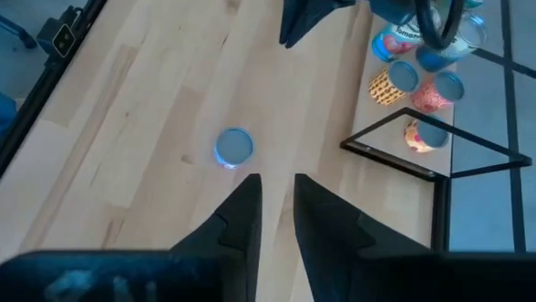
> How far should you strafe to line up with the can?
2.8 cm left
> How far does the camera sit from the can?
50.6 cm
